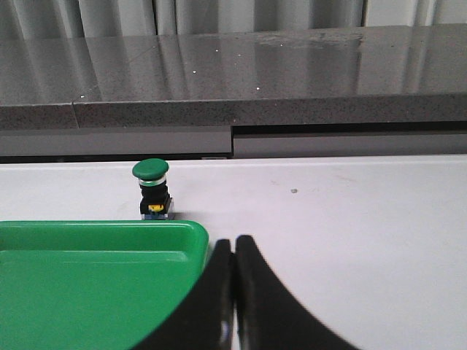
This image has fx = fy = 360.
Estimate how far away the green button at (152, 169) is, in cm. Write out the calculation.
Real size ~ 3.6 cm
Opposite edges: (133, 169), (168, 169)
Apparent size = 168 - 133 = 35 px
Depth = focal length * real size / apparent size = 360 * 3.6 / 35 = 37.0 cm
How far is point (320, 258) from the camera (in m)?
0.36
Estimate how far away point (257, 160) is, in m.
0.54
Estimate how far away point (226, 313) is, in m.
0.07
